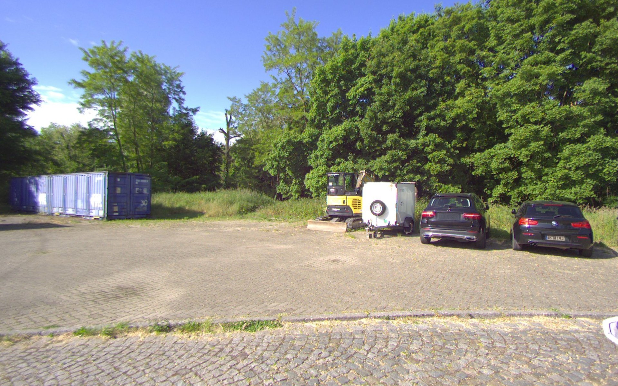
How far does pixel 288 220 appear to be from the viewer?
16568 mm

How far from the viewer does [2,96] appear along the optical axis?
2320 cm

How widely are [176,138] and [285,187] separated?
14036 mm

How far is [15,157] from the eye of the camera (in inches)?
1038

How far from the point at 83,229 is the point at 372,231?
427 inches

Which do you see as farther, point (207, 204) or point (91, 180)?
point (207, 204)

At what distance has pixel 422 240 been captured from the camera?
33.6ft

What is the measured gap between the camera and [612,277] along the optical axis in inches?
240

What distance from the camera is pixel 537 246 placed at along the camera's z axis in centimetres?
929

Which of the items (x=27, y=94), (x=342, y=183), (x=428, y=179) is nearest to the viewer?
(x=342, y=183)

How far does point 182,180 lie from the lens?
33692 millimetres

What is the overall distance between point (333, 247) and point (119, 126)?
112 ft

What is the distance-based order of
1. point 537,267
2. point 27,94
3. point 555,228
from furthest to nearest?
1. point 27,94
2. point 555,228
3. point 537,267

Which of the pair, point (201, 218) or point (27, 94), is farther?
point (27, 94)

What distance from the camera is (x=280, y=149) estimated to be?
1086 inches

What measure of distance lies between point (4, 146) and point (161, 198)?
606 inches

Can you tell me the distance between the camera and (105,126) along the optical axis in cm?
3390

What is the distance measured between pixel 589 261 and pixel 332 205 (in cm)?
911

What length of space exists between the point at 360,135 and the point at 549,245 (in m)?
18.2

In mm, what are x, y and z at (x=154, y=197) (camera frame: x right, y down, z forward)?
(-11773, 182, 23770)

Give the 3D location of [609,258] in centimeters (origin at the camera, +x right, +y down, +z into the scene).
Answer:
(738, 150, 785)

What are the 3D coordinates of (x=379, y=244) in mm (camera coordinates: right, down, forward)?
(2054, 1432, 9484)

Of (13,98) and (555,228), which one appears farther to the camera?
(13,98)
